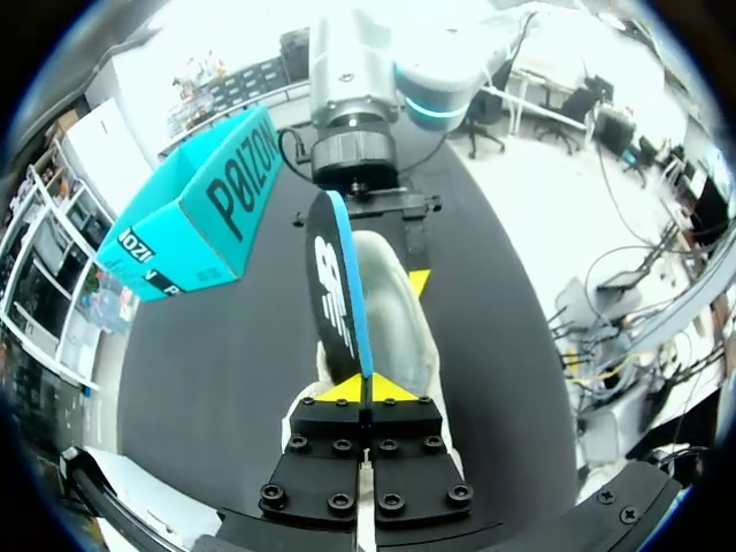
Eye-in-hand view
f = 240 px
From where the picture was taken, the spot at (570, 289) is about 0.724 metres away.
The distance between the lens and the spot at (194, 317) is 0.301 metres.
With the spot at (344, 94) set to zero depth, the spot at (213, 324) sits at 0.115 metres.
The range from the camera to the spot at (543, 155) is 1.754 metres.
Looking through the camera, the spot at (300, 375) is about 0.239 metres away.
In camera coordinates, the spot at (288, 102) has a depth of 2.153 metres.
